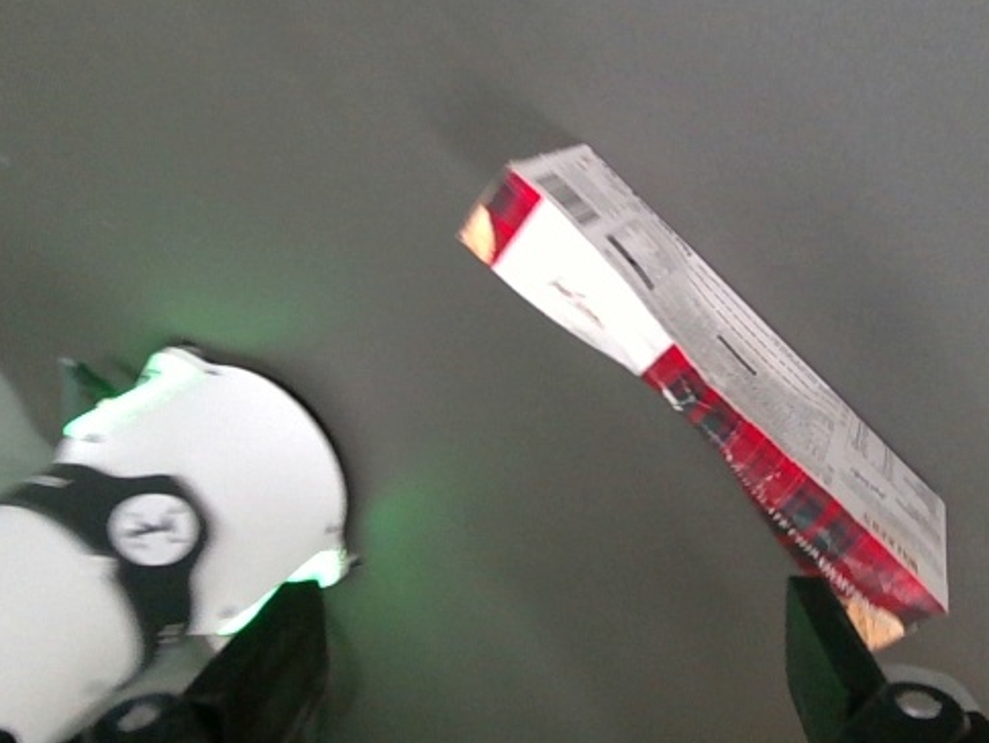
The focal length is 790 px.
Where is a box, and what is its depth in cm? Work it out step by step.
Pixel: (714, 378)
Edge pixels: (503, 171), (944, 611)
Size in pixels = √((944 − 503)² + (611 − 171)²) = 623 px
True size ≈ 23.4 cm
Distance from the camera = focal length × true size ÷ size in pixels = 790 × 23.4 ÷ 623 = 29.7 cm
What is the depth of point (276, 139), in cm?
43.3
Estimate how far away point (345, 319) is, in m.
0.461
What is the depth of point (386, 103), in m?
0.399
